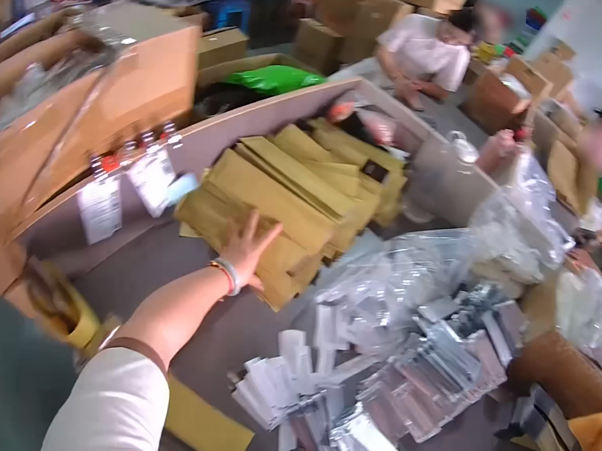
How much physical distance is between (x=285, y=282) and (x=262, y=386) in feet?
0.672

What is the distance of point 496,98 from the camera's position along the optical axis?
141.2 centimetres

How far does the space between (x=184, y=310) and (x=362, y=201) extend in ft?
1.269

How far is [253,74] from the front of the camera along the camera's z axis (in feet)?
2.685

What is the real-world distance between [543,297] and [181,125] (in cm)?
95.2

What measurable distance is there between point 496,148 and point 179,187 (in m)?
1.039

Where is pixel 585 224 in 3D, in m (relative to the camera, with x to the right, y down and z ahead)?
(1.615, -0.022, 1.200)

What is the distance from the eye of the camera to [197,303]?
42.2 centimetres

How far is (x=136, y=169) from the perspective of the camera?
472mm

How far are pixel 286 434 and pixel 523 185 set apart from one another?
116.1 centimetres

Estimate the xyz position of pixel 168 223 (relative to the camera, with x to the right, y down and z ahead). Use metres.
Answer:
(-0.303, -0.007, 0.654)

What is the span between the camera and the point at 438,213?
2.712ft

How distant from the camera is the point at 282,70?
0.825 metres

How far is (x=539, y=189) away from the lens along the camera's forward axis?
95.4 centimetres

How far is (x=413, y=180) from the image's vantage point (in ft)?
2.716

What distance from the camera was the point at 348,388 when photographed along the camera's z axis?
0.510m

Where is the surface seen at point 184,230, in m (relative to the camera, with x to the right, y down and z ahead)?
(-0.254, 0.010, 0.632)

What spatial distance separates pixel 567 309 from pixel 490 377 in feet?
1.081
